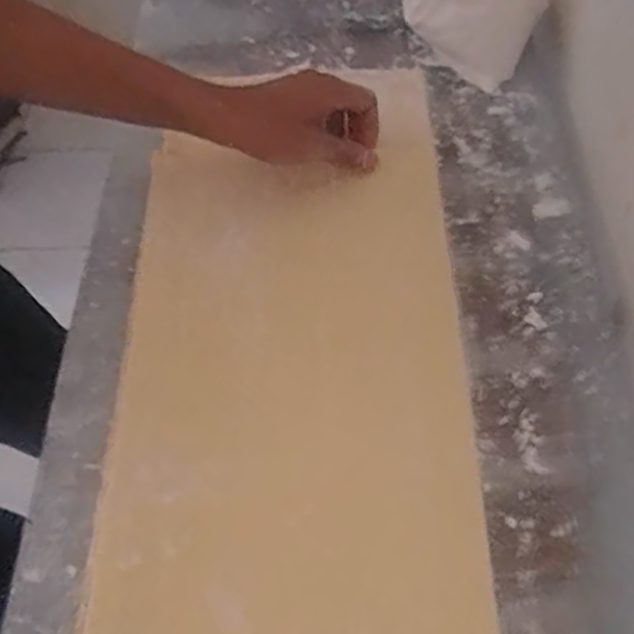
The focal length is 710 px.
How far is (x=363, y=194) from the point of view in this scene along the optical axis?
56.1 cm

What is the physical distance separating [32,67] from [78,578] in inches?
12.45

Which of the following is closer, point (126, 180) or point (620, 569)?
point (620, 569)

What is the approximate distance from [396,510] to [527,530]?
3.12 inches

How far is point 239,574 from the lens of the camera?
16.57 inches

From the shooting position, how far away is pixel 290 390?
48.3 centimetres

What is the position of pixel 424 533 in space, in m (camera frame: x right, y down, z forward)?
(0.064, 0.128, 0.431)

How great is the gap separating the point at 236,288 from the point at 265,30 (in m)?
0.294

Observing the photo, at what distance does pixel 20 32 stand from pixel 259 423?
0.294 meters

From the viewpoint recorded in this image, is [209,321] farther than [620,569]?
Yes

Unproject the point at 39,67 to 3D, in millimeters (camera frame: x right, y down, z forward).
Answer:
(-181, -163, 465)

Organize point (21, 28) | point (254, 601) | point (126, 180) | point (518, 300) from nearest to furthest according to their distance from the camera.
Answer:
point (254, 601)
point (21, 28)
point (518, 300)
point (126, 180)

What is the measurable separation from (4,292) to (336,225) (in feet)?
1.332

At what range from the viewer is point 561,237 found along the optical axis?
526mm

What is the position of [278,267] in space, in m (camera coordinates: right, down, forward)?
(-0.028, -0.037, 0.530)

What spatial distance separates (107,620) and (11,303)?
451 mm

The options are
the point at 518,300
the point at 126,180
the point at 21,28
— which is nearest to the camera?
the point at 21,28

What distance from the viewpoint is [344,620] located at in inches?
16.02

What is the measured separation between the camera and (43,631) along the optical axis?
412 millimetres

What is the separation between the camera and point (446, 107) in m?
0.611

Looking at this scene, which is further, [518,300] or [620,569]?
[518,300]

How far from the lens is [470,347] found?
1.613 ft

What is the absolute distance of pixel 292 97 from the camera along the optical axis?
510mm
